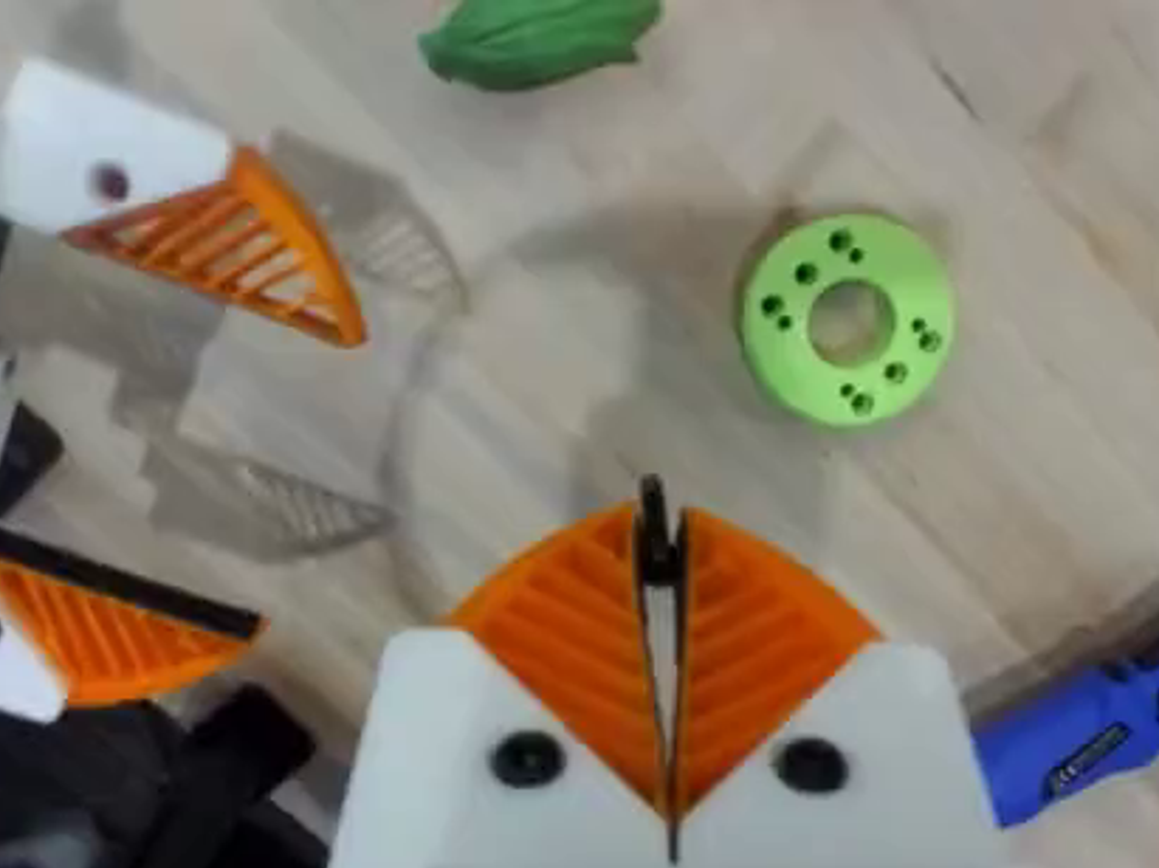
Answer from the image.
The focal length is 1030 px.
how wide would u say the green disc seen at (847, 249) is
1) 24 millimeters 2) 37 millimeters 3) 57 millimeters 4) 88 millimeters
4

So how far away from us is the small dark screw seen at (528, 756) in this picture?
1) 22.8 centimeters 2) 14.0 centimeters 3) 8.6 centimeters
2

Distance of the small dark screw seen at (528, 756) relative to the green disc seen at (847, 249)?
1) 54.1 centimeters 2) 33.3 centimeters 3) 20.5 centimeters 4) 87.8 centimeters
2

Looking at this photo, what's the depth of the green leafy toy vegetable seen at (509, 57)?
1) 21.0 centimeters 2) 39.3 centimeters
2

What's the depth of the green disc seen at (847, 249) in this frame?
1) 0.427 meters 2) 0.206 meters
1

